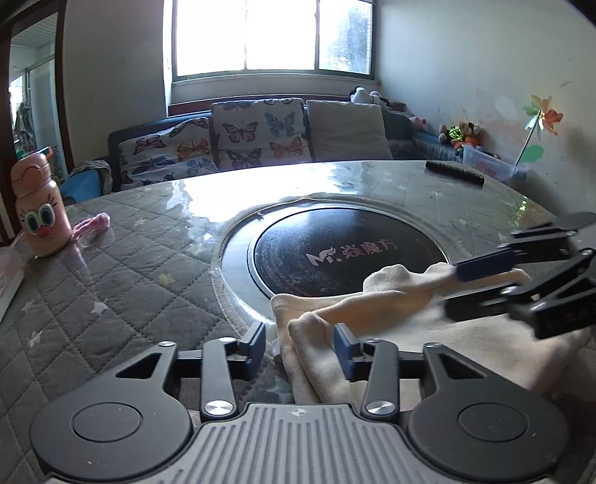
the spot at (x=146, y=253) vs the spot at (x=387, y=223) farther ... The spot at (x=387, y=223).
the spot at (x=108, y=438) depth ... 41 mm.
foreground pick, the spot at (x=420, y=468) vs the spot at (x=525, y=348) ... The spot at (x=420, y=468).
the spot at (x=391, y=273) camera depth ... 236 mm.
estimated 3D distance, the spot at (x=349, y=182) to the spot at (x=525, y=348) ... 422 mm.
